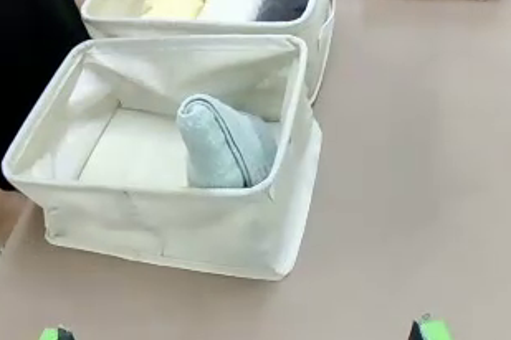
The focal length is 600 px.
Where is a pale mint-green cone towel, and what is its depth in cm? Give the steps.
Location: (225, 139)
Endpoints: (226, 104), (226, 188)
Size in pixels = 188 - 104 = 84 px
Actual size ≈ 7.4 cm
Distance = focal length × actual size / size in pixels = 600 × 7.4 / 84 = 52.9 cm
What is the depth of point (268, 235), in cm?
54.5
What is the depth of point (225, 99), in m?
0.691
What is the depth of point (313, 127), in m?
0.679
